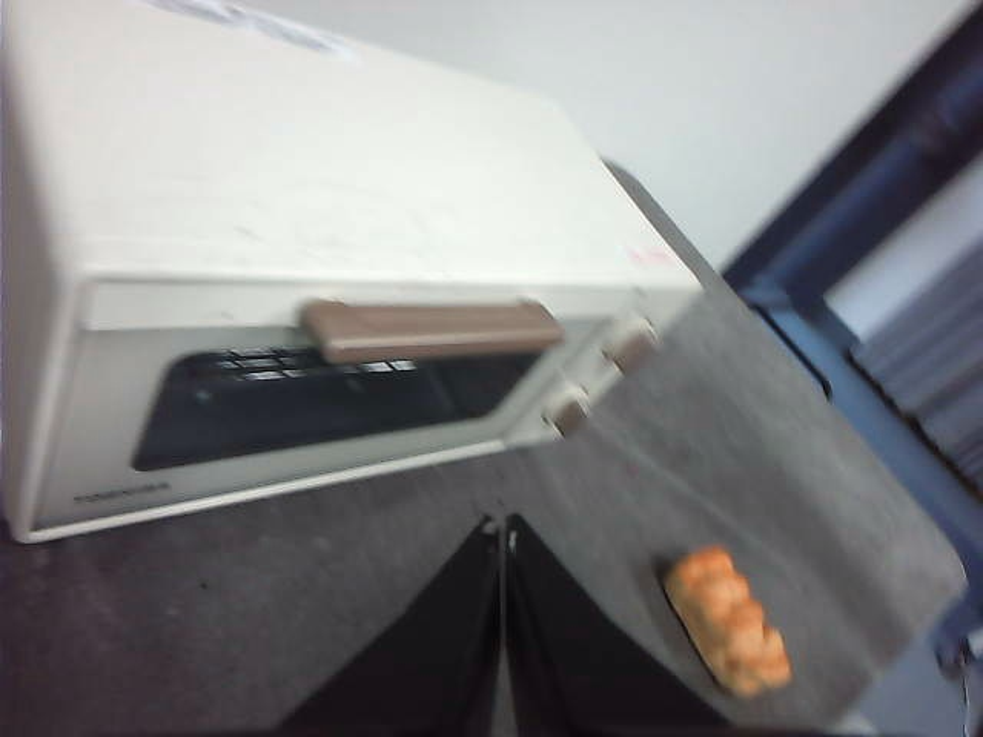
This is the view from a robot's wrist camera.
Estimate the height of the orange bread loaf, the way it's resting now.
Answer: I'd say 4.6 cm.
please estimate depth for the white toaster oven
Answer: 25.2 cm or so.
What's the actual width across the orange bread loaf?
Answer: 5.7 cm
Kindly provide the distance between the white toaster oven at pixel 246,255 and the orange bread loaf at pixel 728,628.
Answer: Somewhere around 42.3 cm.
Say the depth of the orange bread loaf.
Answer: About 50.2 cm from the camera.
